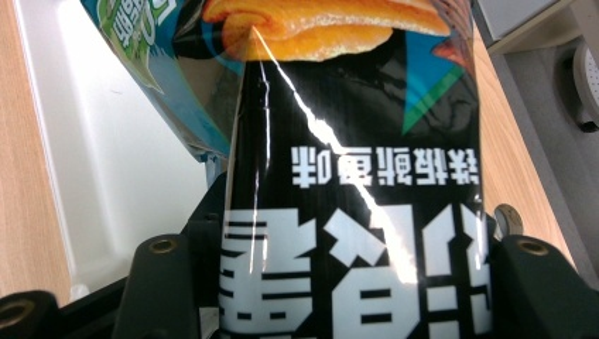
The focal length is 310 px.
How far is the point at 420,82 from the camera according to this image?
64 millimetres

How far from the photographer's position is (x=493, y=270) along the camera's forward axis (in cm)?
7.0

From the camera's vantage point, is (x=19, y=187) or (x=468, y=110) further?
(x=19, y=187)

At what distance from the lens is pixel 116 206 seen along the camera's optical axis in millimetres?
227

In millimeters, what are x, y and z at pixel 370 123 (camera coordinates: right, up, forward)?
(14, 9, 62)

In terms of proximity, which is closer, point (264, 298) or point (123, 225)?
point (264, 298)

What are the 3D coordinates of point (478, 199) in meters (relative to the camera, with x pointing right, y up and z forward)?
(0.037, -0.006, 0.064)

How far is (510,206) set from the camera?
0.364 m

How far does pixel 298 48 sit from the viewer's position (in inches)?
2.38

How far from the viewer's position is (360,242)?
6.0 centimetres

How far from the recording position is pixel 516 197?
37.1 centimetres

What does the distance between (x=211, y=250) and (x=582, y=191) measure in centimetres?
180.1

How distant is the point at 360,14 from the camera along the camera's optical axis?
63 mm

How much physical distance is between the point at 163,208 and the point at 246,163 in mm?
206

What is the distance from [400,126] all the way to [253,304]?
4.6 cm

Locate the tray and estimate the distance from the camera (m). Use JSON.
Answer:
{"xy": [106, 161], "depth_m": 0.231}

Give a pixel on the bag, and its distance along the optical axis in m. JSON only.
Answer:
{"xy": [353, 175], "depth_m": 0.061}

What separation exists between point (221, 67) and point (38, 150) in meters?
0.228

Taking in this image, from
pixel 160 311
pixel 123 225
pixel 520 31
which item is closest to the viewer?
pixel 160 311
